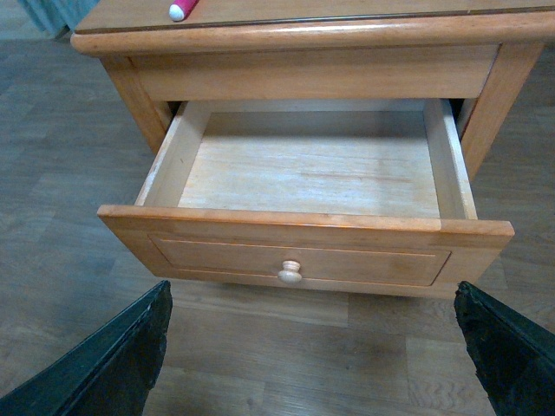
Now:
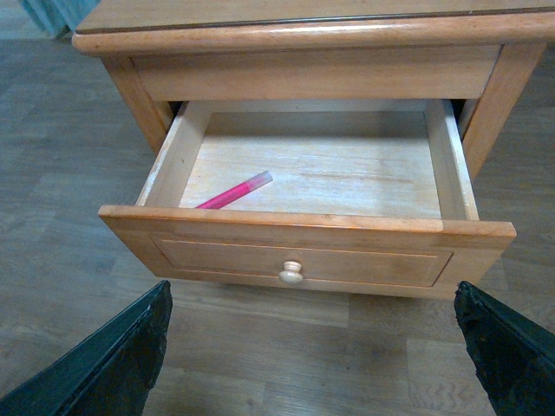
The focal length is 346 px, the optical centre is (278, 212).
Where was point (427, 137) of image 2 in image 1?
[426, 136]
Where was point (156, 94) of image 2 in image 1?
[155, 94]
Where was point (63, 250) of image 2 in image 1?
[63, 251]
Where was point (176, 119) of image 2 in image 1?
[175, 119]
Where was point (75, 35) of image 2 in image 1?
[73, 35]
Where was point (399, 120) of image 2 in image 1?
[398, 120]
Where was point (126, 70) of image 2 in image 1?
[125, 70]
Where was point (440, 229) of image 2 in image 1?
[439, 228]
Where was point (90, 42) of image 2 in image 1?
[89, 43]
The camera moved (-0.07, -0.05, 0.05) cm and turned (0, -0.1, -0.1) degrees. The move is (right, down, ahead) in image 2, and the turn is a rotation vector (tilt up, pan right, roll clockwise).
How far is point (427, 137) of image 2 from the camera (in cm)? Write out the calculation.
In image 1: (426, 136)
Lens distortion: small
Without the rotation = (426, 136) rotated by (0, 0.1, 0.1) degrees = (427, 136)
Disparity in y = 136 − 137 = -1 px, too small to triangulate
Estimated depth ≈ 47.4 cm
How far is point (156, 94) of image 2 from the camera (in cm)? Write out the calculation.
In image 1: (155, 94)
Lens distortion: small
Without the rotation = (155, 94) rotated by (0, 0.1, 0.1) degrees = (156, 94)
Disparity in x = 156 − 156 = 0 px, too small to triangulate
Estimated depth ≈ 41.2 cm
